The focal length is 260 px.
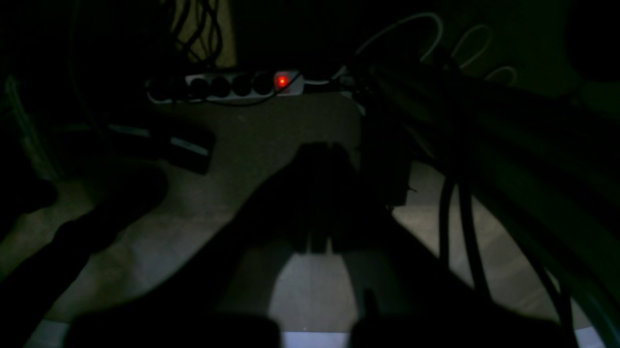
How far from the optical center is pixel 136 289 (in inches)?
36.83

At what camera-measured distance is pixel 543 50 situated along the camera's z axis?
60.8cm

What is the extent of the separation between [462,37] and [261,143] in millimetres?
538

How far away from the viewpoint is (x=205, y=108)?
63.6 cm

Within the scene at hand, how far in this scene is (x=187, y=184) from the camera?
0.733 m

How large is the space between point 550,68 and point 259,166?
0.753m

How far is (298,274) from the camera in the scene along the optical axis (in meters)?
0.852

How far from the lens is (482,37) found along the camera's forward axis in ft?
1.972

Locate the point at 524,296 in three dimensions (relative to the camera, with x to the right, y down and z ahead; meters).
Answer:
(0.753, 0.431, 0.933)

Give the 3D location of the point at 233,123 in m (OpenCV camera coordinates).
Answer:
(-0.202, -0.131, 0.652)

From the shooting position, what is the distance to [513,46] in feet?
1.996

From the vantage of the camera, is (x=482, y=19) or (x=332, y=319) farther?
(x=332, y=319)

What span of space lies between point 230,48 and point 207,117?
0.569 feet

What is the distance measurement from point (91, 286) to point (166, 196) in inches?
21.48

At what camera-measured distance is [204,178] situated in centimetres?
72.2

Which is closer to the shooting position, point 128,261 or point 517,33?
point 517,33

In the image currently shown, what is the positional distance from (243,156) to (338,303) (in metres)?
0.591

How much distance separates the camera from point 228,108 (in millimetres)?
635

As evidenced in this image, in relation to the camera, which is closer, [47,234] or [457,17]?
[457,17]

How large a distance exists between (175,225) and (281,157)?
41.1 centimetres

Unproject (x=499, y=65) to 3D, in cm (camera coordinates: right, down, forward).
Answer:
(44.4, -26.8, 62.7)
